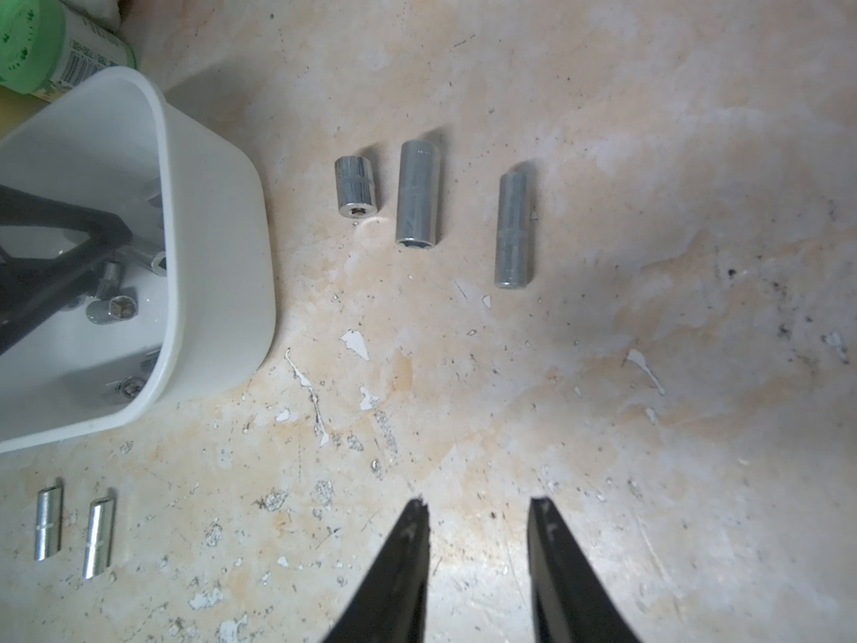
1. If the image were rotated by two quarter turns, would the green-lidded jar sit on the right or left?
right
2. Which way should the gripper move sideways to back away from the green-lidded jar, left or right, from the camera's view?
right
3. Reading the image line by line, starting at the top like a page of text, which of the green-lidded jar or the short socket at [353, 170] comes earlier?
the green-lidded jar
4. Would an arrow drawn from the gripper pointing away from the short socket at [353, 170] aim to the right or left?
right
